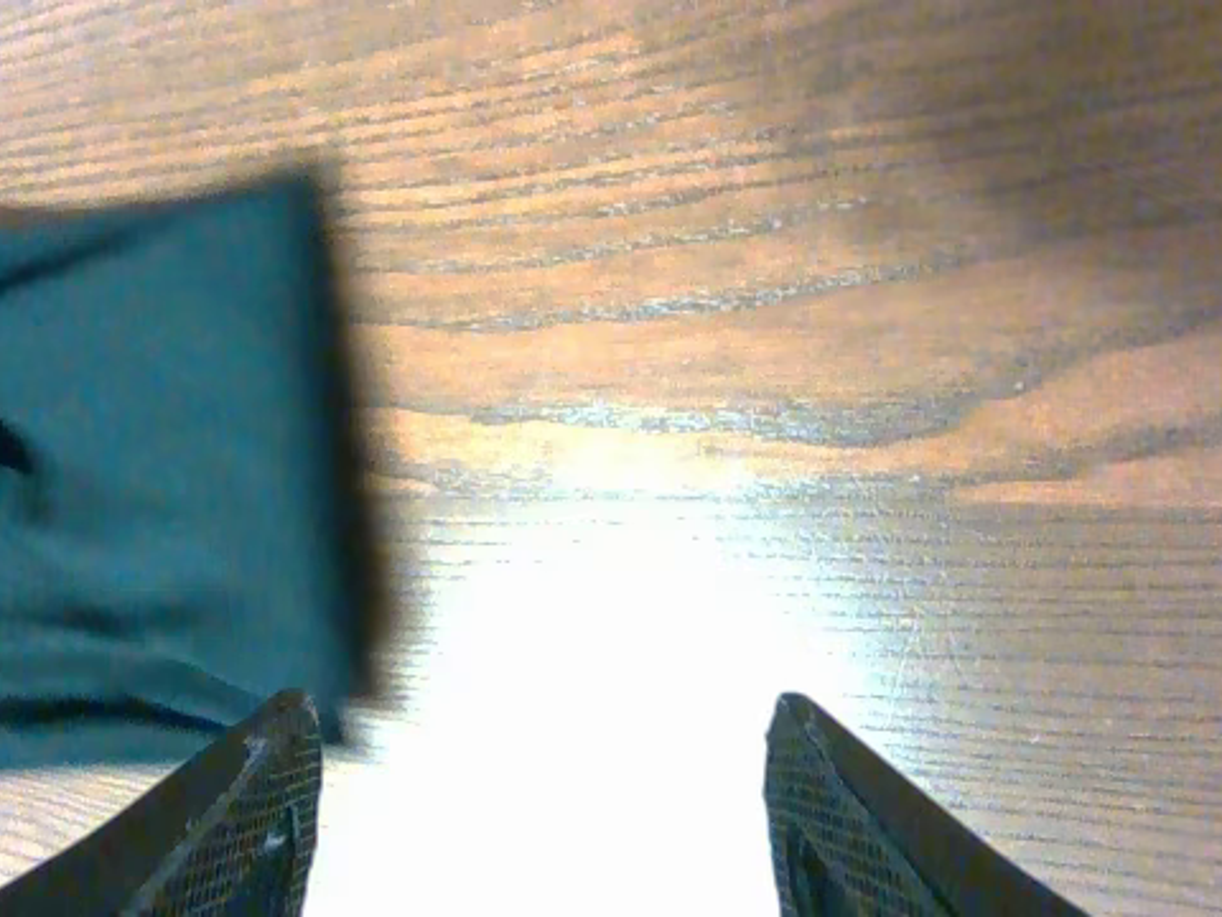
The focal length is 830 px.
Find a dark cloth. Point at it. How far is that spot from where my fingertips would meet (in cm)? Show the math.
Where the fingertips would meet: pixel (543, 758), depth ≈ 9.5 cm
Dark cloth: pixel (39, 497), depth ≈ 29.8 cm
Forward = object depth − fingertip depth = 29.8 − 9.5 = 20.3 cm
Right of the fingertips ≈ -18.3 cm
Down from the fingertips ≈ -1.9 cm
Distance = √(forward² + right² + down²) = √(20.3² + (-18.3)² + (-1.9)²) = 27.4 cm
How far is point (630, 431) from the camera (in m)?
0.223
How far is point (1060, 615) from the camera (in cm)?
19.0
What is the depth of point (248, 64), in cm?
25.7
